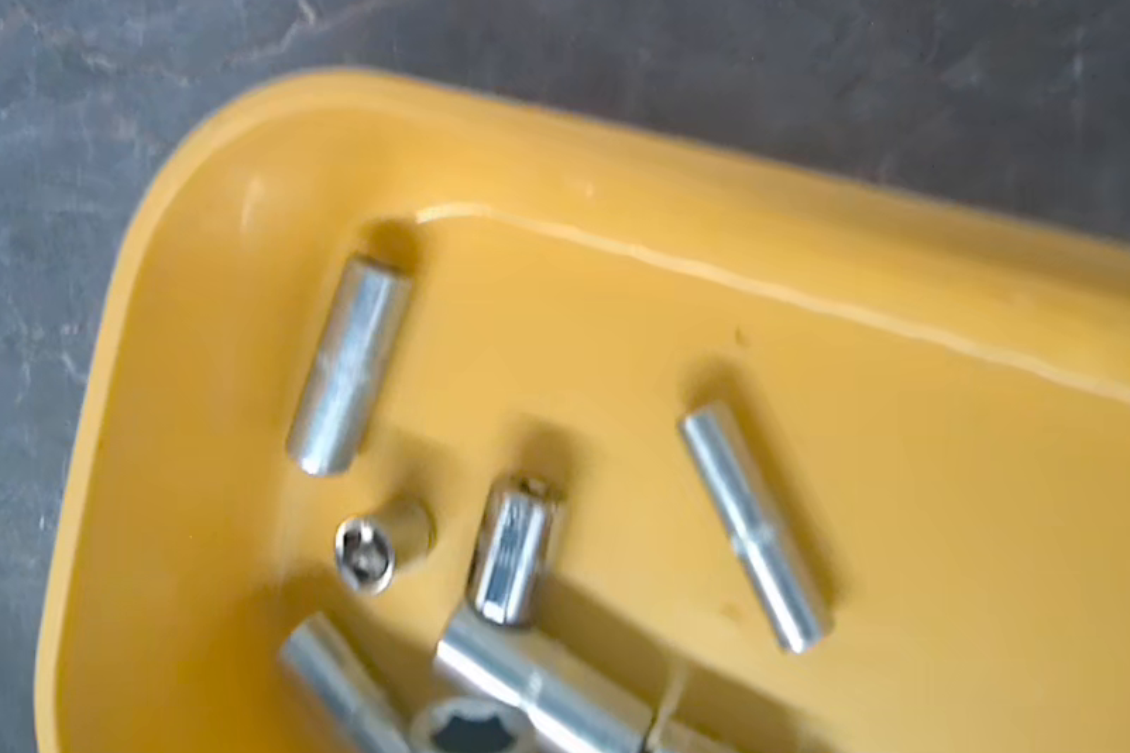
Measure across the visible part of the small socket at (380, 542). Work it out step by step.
Real size ≈ 2.3 cm
Edges: (339, 574), (425, 509)
Size in pixels = √((425 - 339)² + (574 - 509)²) = 108 px
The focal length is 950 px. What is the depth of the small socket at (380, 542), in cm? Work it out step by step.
Depth = focal length · real size / size in pixels = 950 · 2.3 / 108 = 20.2 cm
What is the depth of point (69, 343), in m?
0.276
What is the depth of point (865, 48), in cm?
19.0
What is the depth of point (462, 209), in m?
0.219
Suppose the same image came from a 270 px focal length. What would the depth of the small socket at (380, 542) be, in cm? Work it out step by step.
Depth = focal length · real size / size in pixels = 270 · 2.3 / 108 = 5.8 cm
